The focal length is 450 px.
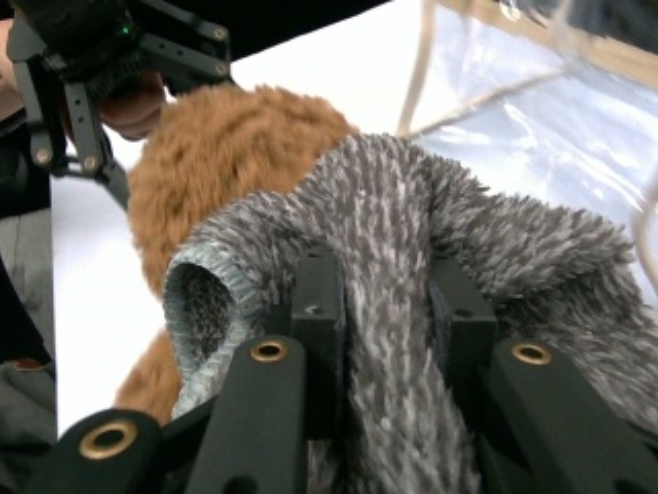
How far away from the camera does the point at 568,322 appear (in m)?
0.099

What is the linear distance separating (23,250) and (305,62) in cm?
142.8

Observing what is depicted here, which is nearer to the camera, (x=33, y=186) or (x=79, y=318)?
(x=79, y=318)

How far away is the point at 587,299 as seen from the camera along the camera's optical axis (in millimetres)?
102

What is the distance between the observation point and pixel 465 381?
0.075 metres

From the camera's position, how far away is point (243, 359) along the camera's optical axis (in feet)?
0.220

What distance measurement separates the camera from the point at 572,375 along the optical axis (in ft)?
0.209

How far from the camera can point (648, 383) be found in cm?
8.3

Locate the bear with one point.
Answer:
[225, 155]

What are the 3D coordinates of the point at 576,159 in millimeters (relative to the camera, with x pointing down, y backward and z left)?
(-65, -333, -185)

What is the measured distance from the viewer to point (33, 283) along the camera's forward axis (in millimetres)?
1378

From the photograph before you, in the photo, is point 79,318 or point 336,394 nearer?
point 336,394

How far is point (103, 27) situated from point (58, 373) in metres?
0.209

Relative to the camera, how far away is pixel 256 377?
63 mm

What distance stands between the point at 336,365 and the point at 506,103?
15.33 inches

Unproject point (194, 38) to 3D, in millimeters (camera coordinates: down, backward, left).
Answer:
(-120, -255, 77)

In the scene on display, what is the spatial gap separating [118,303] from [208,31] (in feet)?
0.625

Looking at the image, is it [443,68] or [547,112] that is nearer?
[547,112]
